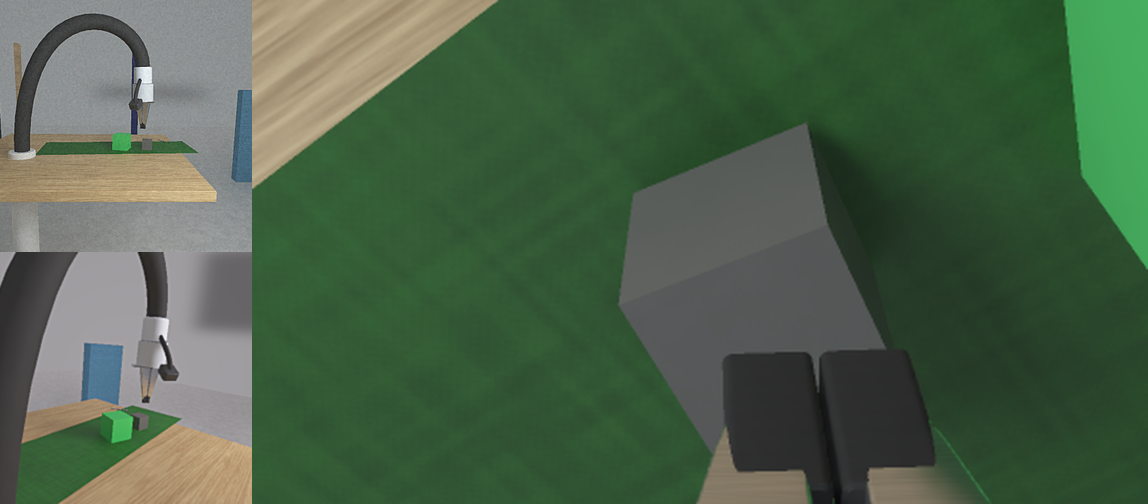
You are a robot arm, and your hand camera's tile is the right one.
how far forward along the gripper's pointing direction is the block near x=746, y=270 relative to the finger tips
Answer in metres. 0.050
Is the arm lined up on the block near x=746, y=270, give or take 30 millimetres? Yes.
